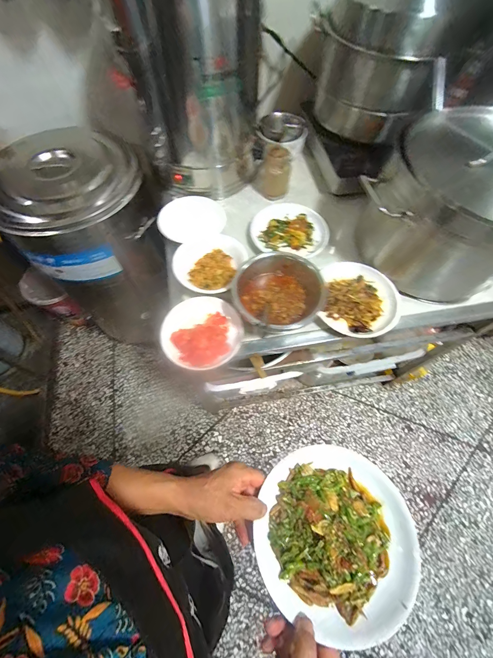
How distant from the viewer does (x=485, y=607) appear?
2.870 ft

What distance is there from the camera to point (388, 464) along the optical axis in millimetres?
1113

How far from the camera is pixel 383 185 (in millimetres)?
559

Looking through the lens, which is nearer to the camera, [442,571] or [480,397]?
[442,571]

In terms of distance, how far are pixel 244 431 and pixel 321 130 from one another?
45.05 inches

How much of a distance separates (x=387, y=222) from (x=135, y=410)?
1.192 m

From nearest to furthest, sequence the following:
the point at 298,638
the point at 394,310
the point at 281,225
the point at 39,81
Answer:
the point at 298,638 → the point at 394,310 → the point at 281,225 → the point at 39,81

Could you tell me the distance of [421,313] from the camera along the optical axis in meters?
0.624

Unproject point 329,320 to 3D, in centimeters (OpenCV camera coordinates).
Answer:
(18.7, -2.0, 61.3)

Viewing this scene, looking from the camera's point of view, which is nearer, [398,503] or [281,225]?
[398,503]

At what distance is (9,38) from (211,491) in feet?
3.707

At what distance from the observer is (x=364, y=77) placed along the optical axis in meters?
0.647

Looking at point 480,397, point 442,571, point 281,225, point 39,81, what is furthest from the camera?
point 480,397

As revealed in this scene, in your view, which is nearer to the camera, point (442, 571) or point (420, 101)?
point (420, 101)

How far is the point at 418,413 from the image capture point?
1173 mm

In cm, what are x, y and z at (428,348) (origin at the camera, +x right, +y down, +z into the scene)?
(62.7, 6.7, 93.7)

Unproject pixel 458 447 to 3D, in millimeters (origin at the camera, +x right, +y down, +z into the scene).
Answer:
(864, 480, 1102)

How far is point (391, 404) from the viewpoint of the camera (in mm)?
1207

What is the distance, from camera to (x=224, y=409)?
1.240 meters

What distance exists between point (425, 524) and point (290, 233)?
3.833 feet

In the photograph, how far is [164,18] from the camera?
0.499m

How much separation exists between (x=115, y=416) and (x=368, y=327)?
3.652 ft

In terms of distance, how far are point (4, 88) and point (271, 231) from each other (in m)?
0.942
